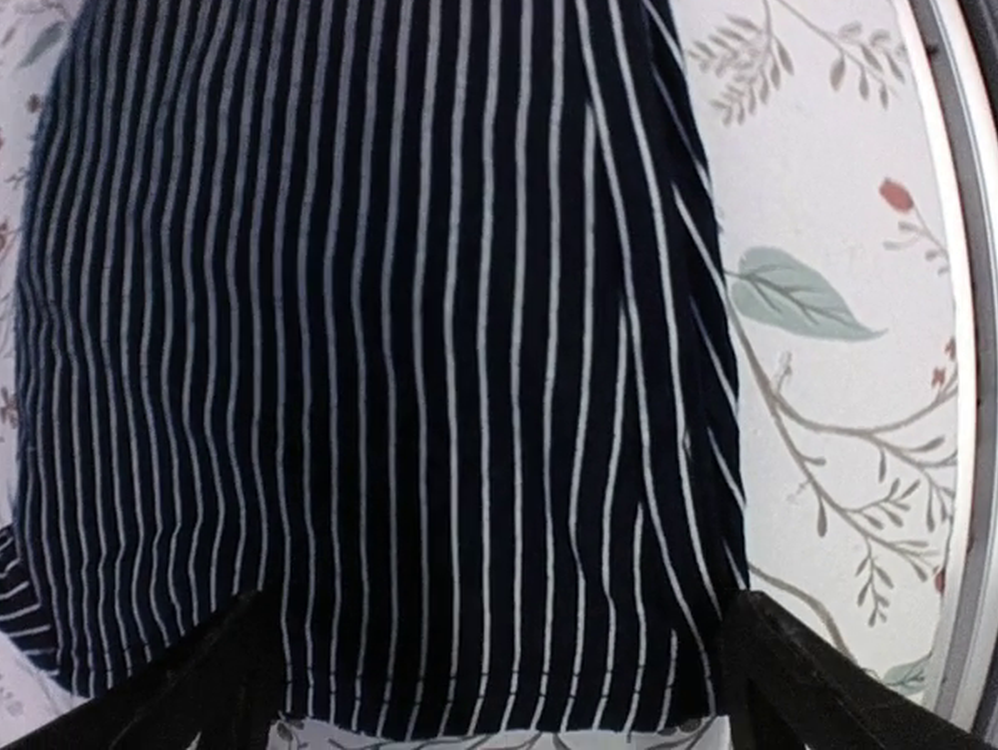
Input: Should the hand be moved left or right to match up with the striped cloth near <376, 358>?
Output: left
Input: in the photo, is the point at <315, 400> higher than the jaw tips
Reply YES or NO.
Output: YES.
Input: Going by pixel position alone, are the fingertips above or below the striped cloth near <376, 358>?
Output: Below.
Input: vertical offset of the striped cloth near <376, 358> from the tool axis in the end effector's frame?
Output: 3.6 centimeters up.
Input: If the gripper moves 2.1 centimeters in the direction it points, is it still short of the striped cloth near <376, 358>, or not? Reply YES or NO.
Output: YES.
